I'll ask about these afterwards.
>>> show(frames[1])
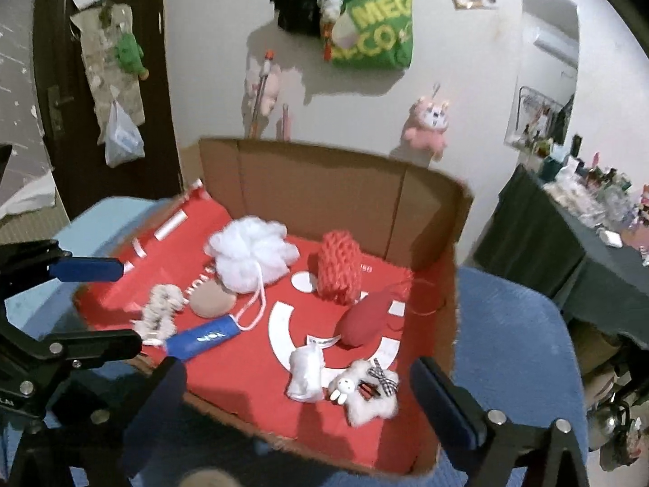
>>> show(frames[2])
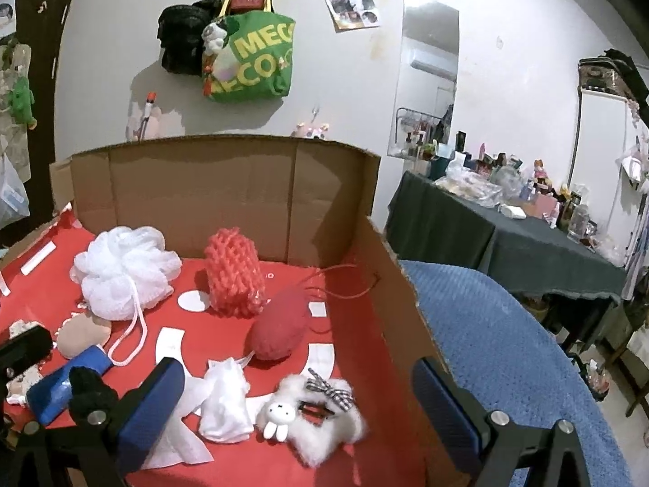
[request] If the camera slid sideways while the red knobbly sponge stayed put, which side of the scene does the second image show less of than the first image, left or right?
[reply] Left.
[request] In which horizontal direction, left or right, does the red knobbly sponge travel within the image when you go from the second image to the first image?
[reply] Right.
